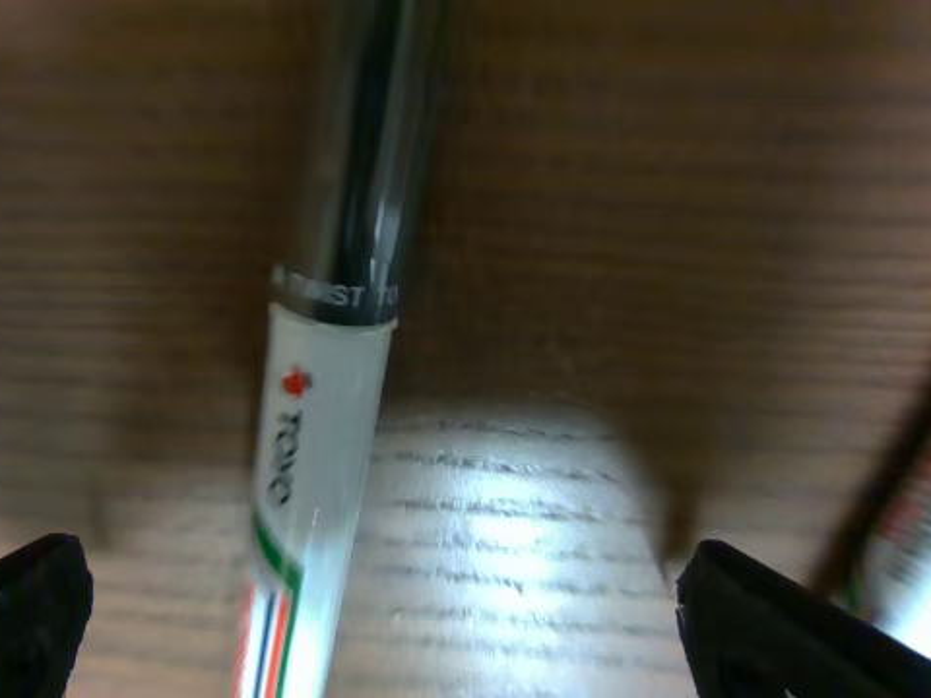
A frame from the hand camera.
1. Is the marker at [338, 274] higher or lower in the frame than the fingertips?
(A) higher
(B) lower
(A)
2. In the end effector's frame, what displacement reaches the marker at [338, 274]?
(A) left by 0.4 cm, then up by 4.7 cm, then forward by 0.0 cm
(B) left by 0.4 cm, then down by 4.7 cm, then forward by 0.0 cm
(A)
